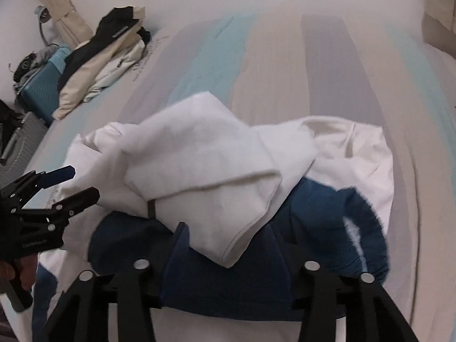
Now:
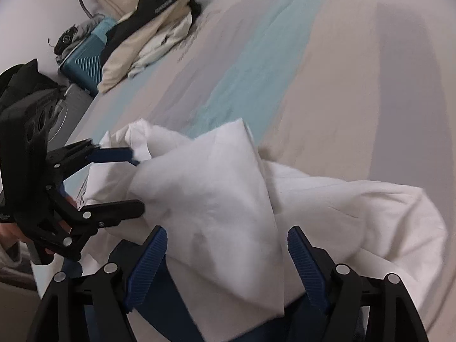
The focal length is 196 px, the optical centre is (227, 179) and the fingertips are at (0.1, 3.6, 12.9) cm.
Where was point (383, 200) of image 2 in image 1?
[325, 133]
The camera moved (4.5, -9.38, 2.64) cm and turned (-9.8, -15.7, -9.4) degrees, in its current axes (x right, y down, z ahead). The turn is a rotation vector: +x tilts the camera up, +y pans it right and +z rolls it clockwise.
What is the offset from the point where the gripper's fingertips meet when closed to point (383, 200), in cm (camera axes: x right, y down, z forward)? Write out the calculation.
Match in image 1: (325, 133)
Lens distortion: too large to triangulate
Depth by eye ≈ 14.6 cm
Right of the camera ≈ 15.2 cm
Down from the camera ≈ 2.0 cm
Offset = (right, down, depth) - fingertips = (15.2, 2.0, 14.6) - (0.1, 3.6, 12.9) = (15.1, -1.6, 1.7) cm
Would closing now pinch that exact spot? no
